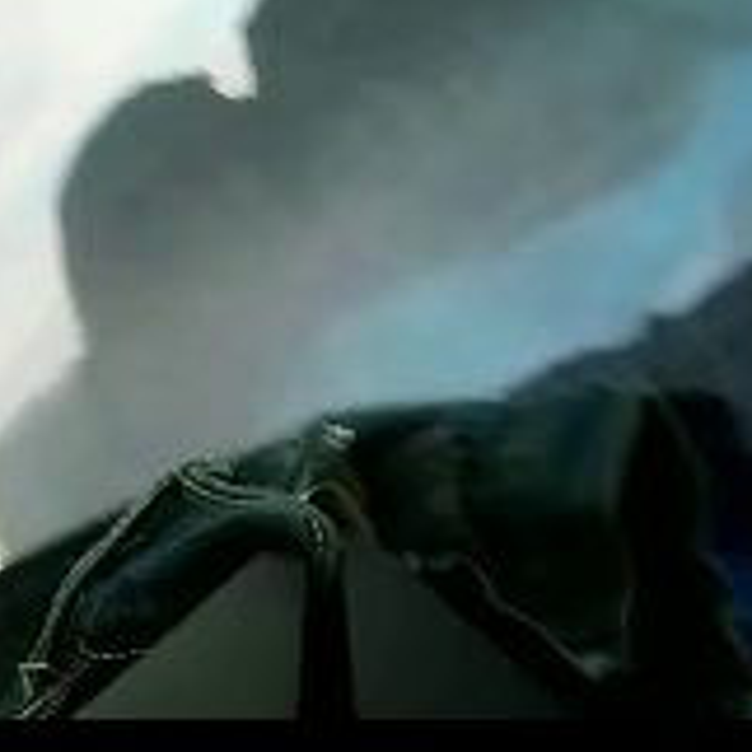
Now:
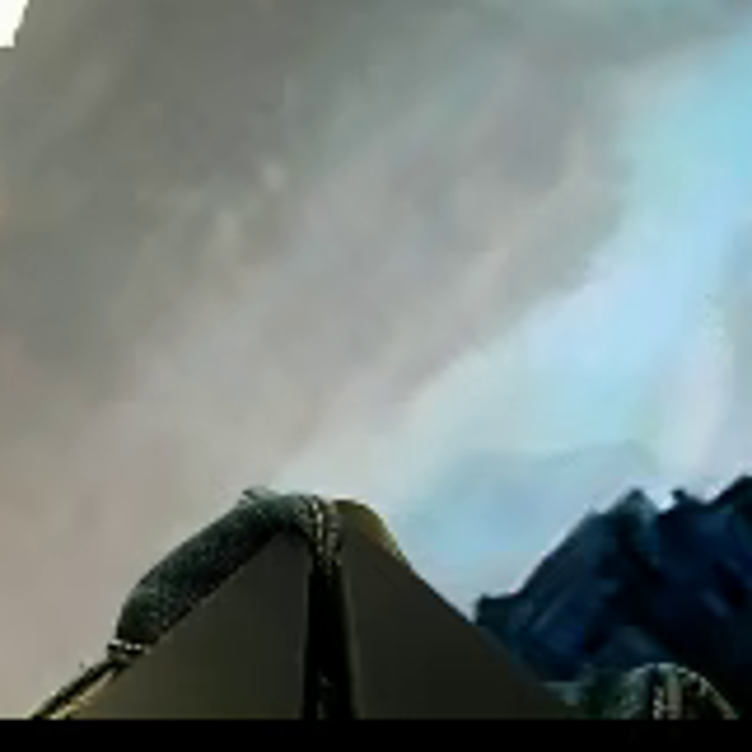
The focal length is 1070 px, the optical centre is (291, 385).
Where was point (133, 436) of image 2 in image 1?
[265, 263]
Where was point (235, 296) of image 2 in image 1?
[350, 176]
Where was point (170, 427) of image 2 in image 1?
[292, 259]
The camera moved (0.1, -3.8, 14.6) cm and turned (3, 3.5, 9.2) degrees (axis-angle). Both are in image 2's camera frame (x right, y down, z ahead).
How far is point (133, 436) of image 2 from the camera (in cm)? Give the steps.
In image 1: (265, 263)
Lens distortion: small
Without the rotation = (265, 263) rotated by (-3, -3.5, -9.2) degrees = (185, 330)
Shift in y = 330 - 436 = -106 px
Pixels from centre = 330 - 385 = -55 px
Depth = (focal length * move down - pixels from centre * move ahead) / shift = (1070 * (-3.8) - (-55) * 14.6) / (-106) = (-4066 - (-803)) / (-106) = -3263 / (-106) = 30.8 cm
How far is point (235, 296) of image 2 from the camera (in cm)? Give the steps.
In image 1: (350, 176)
Lens distortion: small
Without the rotation = (350, 176) rotated by (-3, -3.5, -9.2) degrees = (255, 232)
Shift in y = 232 - 296 = -64 px
Pixels from centre = 232 - 385 = -153 px
Depth = (focal length * move down - pixels from centre * move ahead) / shift = (1070 * (-3.8) - (-153) * 14.6) / (-64) = (-4066 - (-2233.8)) / (-64) = -1832.2 / (-64) = 28.6 cm
